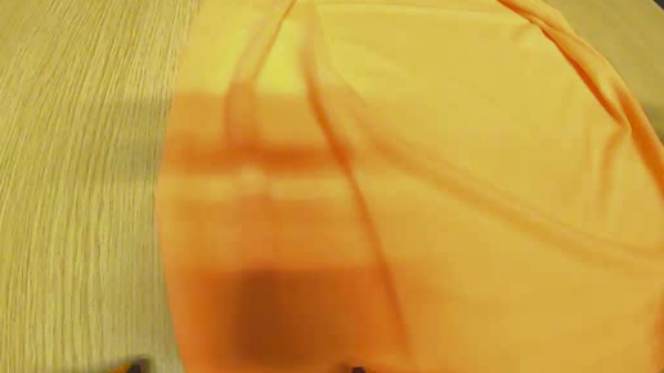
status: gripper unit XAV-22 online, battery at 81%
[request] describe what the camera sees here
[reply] A wrinkled orange cloth is spread over a light wood-grain surface, with shadows falling across it and small dark bits at the bottom edge.
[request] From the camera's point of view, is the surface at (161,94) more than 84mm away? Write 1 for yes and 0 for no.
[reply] 1
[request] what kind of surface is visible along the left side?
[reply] It's a yellowish, wood-grain surface like a tabletop.
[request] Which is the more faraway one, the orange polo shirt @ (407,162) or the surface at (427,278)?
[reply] the orange polo shirt @ (407,162)
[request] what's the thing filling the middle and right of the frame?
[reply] It's a piece of orange fabric with some creases in it.
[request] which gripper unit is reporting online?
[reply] XAV-22
